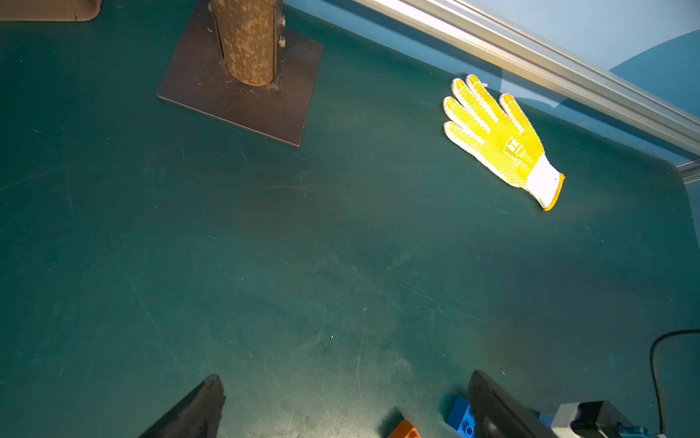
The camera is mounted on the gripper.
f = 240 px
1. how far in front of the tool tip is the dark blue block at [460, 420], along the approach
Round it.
approx. 3 in
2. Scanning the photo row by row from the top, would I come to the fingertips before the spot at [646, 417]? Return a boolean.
true
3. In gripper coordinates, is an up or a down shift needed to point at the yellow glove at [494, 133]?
up
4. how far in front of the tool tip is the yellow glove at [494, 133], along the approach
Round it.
approx. 13 in
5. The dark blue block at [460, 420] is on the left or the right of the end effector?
right
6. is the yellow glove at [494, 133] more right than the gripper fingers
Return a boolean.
true
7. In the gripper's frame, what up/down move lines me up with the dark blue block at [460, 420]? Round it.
8 in down
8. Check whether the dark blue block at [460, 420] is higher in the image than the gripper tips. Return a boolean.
false
